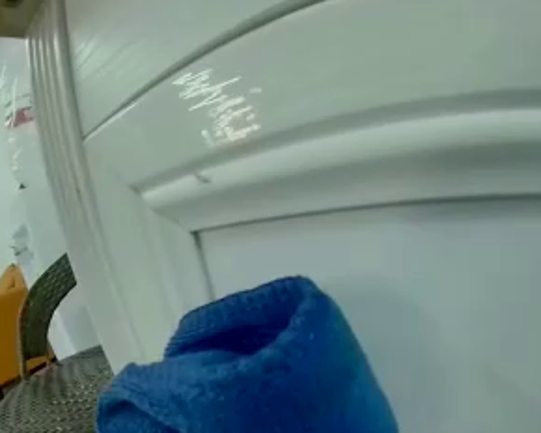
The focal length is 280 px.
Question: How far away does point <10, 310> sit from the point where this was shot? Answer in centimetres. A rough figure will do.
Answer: 96

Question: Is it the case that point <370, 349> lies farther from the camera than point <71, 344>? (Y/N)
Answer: N.

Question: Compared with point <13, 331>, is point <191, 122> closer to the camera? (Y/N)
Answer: Y.

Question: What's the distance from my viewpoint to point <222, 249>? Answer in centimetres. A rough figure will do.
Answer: 9

